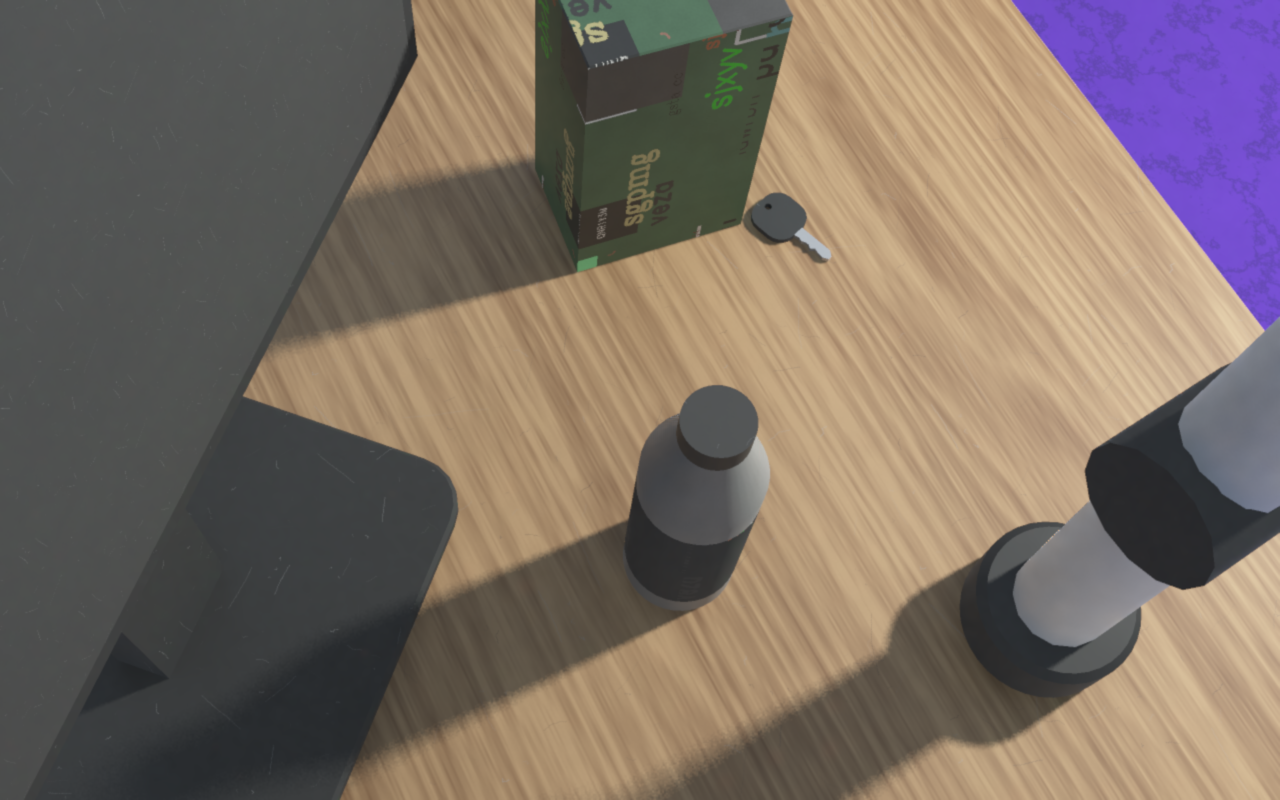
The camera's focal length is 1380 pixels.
[request] Tell me how much more distant the box at column 651, row 117 is than the bottle at column 695, row 499.
[A] 82 mm [B] 171 mm
[reply] [A] 82 mm
[request] How far apart, point to point, are the bottle at column 695, row 499 and the key at column 785, row 222?
[A] 251 mm [B] 134 mm
[reply] [A] 251 mm
[request] So how far away from us is pixel column 690, row 237 in this picture?
[A] 1403 mm [B] 739 mm [C] 2664 mm [D] 389 mm
[reply] [B] 739 mm
[request] distance from the box at column 651, row 117 to pixel column 179, row 568?
[A] 455 mm [B] 284 mm
[reply] [B] 284 mm
[request] Which is further into the scene, pixel column 52, row 208 or the key at column 785, row 222?
[A] pixel column 52, row 208 [B] the key at column 785, row 222
[reply] [B] the key at column 785, row 222
[request] need distance pixel column 1181, row 445 to pixel column 52, row 208
[A] 360 mm [B] 662 mm
[reply] [A] 360 mm
[request] Which sits further from the lens, pixel column 840, row 661 or pixel column 1181, row 445?
[A] pixel column 1181, row 445 [B] pixel column 840, row 661
[reply] [B] pixel column 840, row 661
